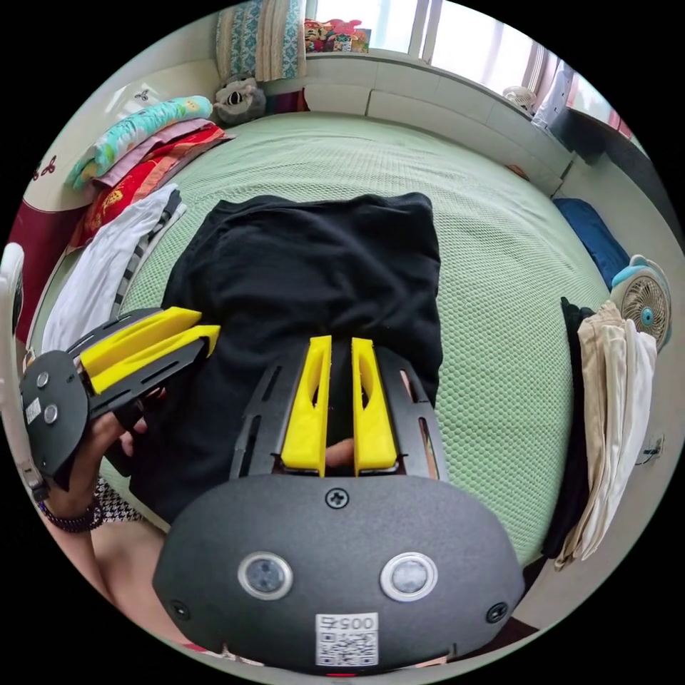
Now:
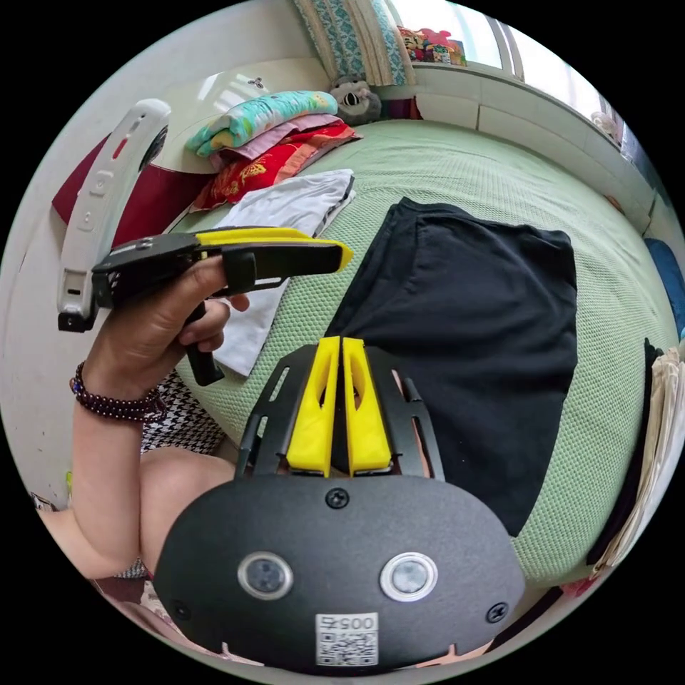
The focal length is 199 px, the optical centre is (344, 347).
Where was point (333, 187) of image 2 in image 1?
[150, 210]
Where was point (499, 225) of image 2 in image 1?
[329, 203]
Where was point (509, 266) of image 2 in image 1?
[330, 251]
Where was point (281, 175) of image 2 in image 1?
[136, 197]
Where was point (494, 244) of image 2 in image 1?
[313, 227]
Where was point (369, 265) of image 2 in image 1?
[167, 298]
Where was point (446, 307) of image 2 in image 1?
[237, 332]
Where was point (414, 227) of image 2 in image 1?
[216, 236]
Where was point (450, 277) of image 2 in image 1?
[246, 289]
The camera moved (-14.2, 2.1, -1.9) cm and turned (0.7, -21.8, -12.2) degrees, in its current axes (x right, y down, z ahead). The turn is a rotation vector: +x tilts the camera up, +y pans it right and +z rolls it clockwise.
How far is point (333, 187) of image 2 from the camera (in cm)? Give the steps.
Match in image 1: (150, 210)
Lens distortion: too large to triangulate
Depth ≈ 27.8 cm
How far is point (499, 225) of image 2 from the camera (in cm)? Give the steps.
Match in image 1: (329, 203)
Lens distortion: too large to triangulate
Depth ≈ 21.7 cm
